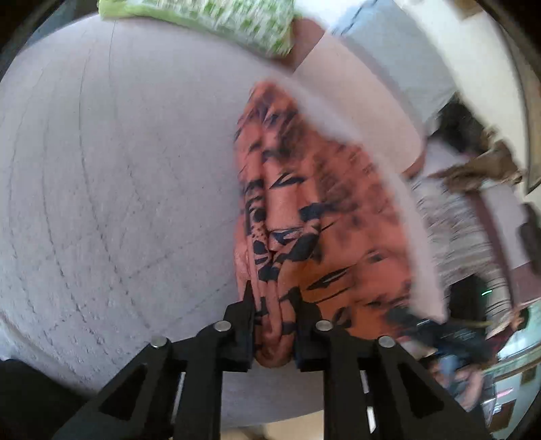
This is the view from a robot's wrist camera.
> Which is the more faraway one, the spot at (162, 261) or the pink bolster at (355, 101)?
The pink bolster at (355, 101)
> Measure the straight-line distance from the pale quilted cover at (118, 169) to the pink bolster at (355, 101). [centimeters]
73.6 cm
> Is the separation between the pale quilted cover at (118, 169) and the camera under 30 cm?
Yep
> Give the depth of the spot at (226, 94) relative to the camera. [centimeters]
23.3 cm
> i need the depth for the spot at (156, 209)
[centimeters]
12.8 cm
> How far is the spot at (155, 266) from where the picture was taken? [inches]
4.6 in
